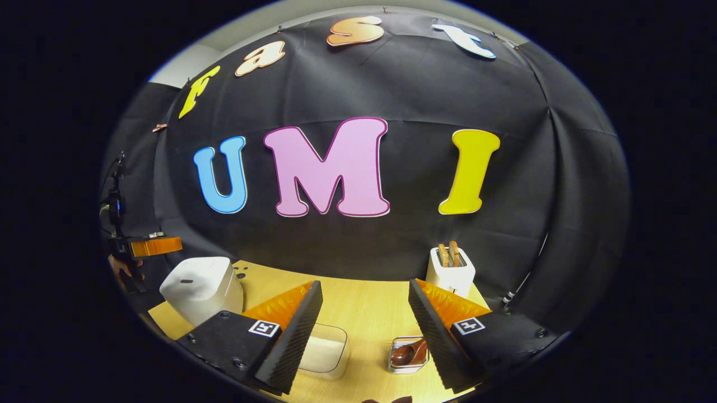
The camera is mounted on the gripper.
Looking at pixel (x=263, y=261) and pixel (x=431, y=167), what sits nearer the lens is pixel (x=431, y=167).
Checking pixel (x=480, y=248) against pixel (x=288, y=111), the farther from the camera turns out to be pixel (x=480, y=248).
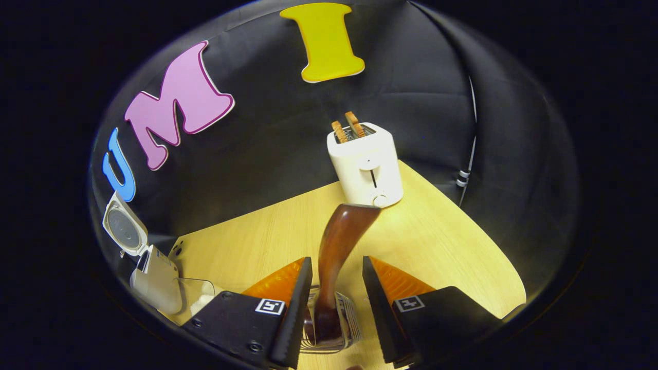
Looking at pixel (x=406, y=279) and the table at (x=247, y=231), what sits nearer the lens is pixel (x=406, y=279).
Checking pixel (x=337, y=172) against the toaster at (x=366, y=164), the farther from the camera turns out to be pixel (x=337, y=172).
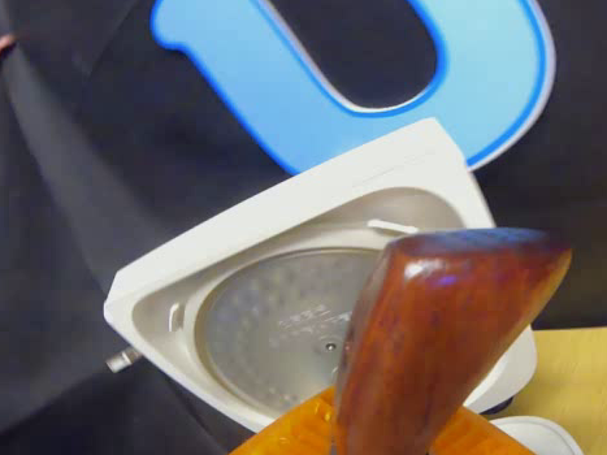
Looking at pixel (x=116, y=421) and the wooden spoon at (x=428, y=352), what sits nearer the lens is the wooden spoon at (x=428, y=352).
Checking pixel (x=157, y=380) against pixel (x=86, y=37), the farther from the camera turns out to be pixel (x=157, y=380).
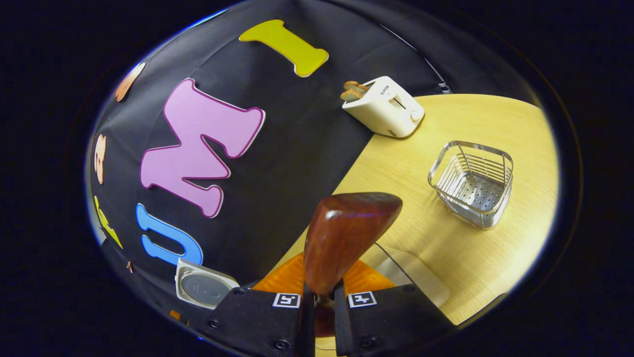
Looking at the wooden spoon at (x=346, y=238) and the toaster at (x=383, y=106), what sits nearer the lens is the wooden spoon.
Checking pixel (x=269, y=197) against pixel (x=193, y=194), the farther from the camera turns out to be pixel (x=269, y=197).
